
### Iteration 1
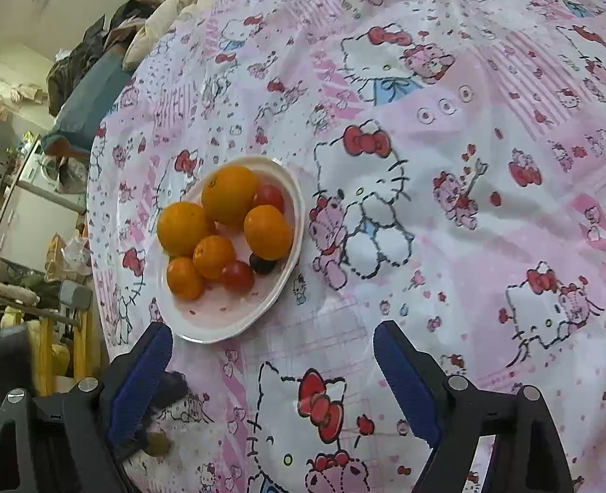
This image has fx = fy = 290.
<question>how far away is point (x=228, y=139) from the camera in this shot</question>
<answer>Roughly 34.0 centimeters</answer>
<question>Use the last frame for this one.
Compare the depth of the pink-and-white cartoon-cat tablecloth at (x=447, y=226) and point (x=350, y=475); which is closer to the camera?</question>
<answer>Point (x=350, y=475)</answer>
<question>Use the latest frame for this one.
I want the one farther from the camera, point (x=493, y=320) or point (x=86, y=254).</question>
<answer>Point (x=86, y=254)</answer>

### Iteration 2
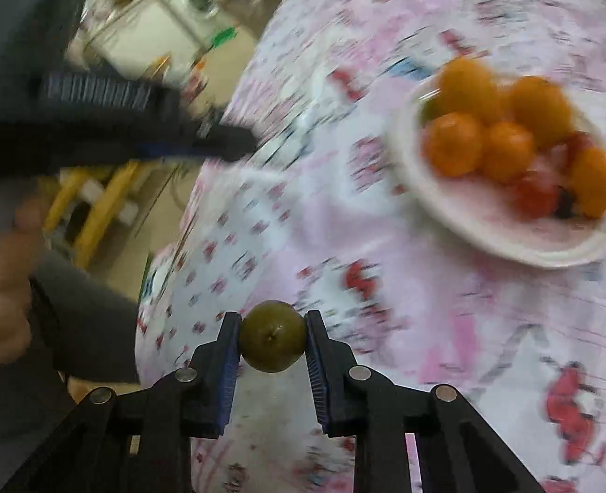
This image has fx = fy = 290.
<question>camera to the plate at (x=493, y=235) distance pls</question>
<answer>Roughly 14.3 centimeters</answer>
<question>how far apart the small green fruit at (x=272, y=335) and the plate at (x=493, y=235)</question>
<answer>Roughly 13.6 centimeters</answer>
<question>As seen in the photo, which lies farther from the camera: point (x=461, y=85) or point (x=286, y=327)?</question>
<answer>Point (x=461, y=85)</answer>
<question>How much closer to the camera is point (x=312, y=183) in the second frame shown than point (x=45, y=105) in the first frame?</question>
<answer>156.4 centimeters</answer>
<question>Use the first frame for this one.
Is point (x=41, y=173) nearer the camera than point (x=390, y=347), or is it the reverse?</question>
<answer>Point (x=390, y=347)</answer>
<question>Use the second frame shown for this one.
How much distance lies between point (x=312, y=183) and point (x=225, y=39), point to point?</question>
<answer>Roughly 266.6 centimeters</answer>
